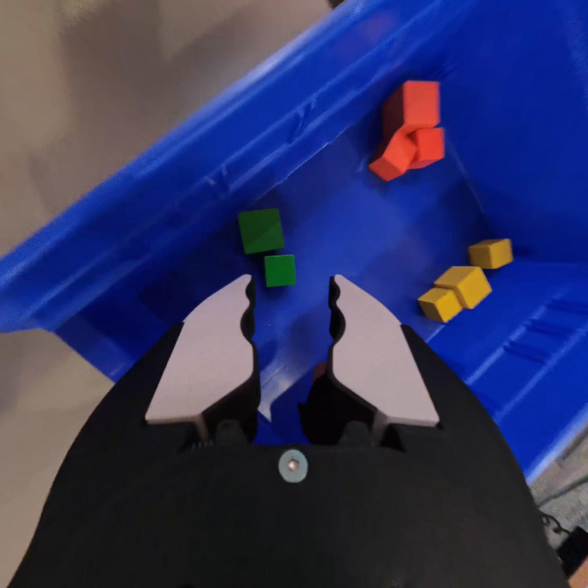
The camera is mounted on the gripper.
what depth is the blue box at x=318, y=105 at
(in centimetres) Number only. 11.1
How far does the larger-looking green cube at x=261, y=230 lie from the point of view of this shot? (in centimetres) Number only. 15.6
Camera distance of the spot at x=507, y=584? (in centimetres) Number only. 3.7
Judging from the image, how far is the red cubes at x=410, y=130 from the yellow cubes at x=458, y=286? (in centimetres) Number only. 11.9
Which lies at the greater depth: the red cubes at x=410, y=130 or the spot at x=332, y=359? red cubes at x=410, y=130
